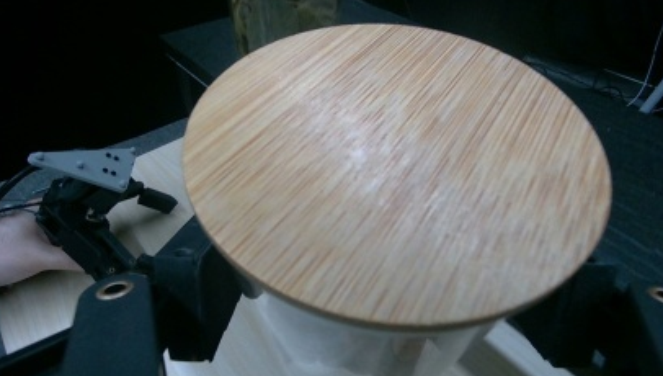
Input: how much deeper in the frame is pixel (608, 107) than pixel (660, 247)
Use cm. A rough figure will do.
Output: ~8 centimeters.
Input: I want to know how far pixel (20, 314) is from the camera. Use cm. A rough figure will do.
Output: ~35 centimeters.
Input: Between pixel (629, 98) and pixel (90, 278), which is nearer the lens?
Output: Pixel (90, 278).
Input: How far is it from pixel (84, 193) over to pixel (608, 107) in cm? A rough figure will do.
Output: ~42 centimeters.
Input: please estimate depth for pixel (40, 324)
Use cm. A rough figure will do.
Output: ~34 centimeters.
